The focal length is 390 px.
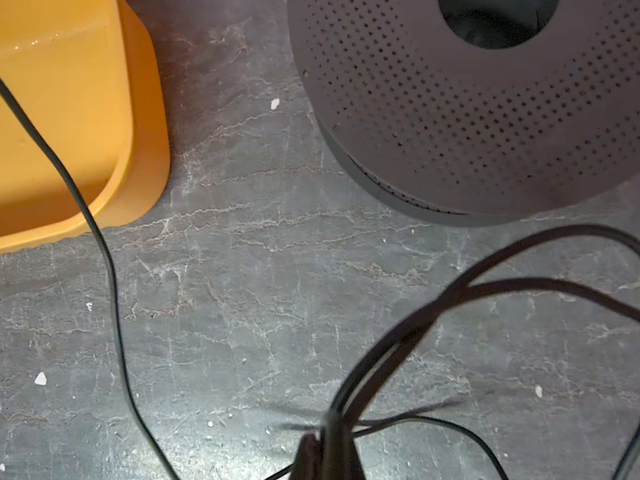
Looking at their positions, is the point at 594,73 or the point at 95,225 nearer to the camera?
the point at 594,73

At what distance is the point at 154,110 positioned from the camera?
9.41 inches

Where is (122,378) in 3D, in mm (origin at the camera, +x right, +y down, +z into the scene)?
(-133, 88, 263)

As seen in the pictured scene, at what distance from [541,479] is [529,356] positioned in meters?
0.066

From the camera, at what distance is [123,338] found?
0.264 m

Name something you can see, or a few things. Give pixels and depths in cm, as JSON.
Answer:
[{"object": "grey perforated reel", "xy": [514, 129], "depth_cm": 17.4}]

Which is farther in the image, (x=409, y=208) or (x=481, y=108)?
(x=409, y=208)

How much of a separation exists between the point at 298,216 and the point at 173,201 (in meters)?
0.088

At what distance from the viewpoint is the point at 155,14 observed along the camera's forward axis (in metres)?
0.273

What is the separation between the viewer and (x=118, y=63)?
0.202m

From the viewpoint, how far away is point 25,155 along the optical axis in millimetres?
277

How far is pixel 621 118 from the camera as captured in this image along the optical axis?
0.168 m

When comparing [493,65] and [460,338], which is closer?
[493,65]

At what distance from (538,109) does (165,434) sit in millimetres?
279

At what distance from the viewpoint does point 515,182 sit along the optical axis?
0.173 m

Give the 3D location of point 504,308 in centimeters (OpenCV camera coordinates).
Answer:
(11.1, 3.9, 23.4)

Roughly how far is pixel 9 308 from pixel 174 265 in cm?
12.8

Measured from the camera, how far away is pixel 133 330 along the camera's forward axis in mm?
264
